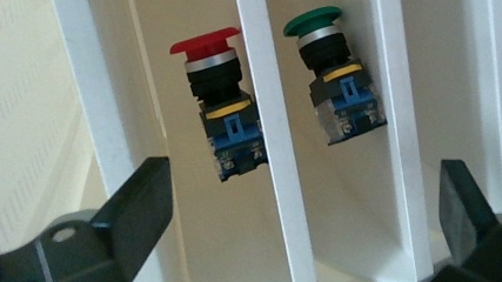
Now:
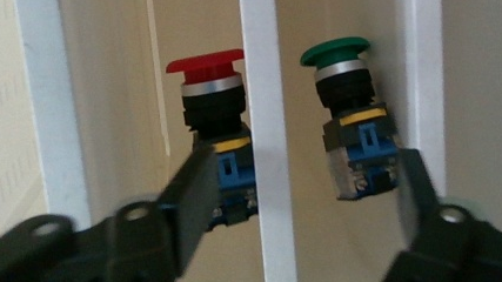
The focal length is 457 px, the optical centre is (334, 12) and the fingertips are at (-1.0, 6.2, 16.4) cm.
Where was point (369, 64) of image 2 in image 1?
[343, 28]
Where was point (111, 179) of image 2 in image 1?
[136, 143]
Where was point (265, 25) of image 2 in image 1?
[256, 4]
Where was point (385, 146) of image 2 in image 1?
[363, 94]
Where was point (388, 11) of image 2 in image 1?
out of view
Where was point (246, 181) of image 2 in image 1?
[251, 136]
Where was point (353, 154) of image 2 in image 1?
[337, 104]
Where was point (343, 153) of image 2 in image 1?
[329, 104]
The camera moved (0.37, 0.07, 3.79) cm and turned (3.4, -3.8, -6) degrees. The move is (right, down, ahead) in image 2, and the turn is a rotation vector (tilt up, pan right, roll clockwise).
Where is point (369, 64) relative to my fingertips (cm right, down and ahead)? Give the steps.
Same point in image 1: (343, 28)
Lens distortion: small
Corrected for the turn = (343, 28) rotated by (-3.4, 3.8, 6) degrees = (370, 58)
Shift in y = 58 - 64 = -6 px, too small to triangulate
Estimated depth ≈ 24.2 cm
Right of the camera = (x - centre x) · depth / focal length = (369 - 334) · 24.2 / 457 = 1.9 cm
Down from the camera = (y - centre y) · depth / focal length = (64 - 12) · 24.2 / 457 = 2.8 cm
Offset = (right, down, depth) - fingertips = (1.9, 2.8, 24.2) - (-1.0, 6.2, 16.4) = (2.9, -3.4, 7.8) cm
If I closed now, would that point be between the fingertips? no
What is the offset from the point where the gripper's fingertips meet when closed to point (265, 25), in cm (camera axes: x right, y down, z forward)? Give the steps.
Same point in image 1: (256, 4)
Lens distortion: small
Corrected for the turn = (256, 4) rotated by (-3.4, 3.8, 6) degrees = (287, 25)
Shift in x = 287 - 265 = 22 px
Pixels from centre = 287 - 334 = -47 px
Depth = (focal length · move right - pixels from centre · move ahead) / shift = (457 · 0.37 - (-47) · 3.79) / 22 = (169.09 - (-178.13)) / 22 = 347.22 / 22 = 15.8 cm
Right of the camera = (x - centre x) · depth / focal length = (265 - 334) · 15.8 / 457 = -2.4 cm
Down from the camera = (y - centre y) · depth / focal length = (25 - 12) · 15.8 / 457 = 0.4 cm
Offset = (right, down, depth) - fingertips = (-2.4, 0.4, 15.8) - (-1.0, 6.2, 16.4) = (-1.4, -5.8, -0.6) cm
If I closed now, would that point be between the fingertips? no
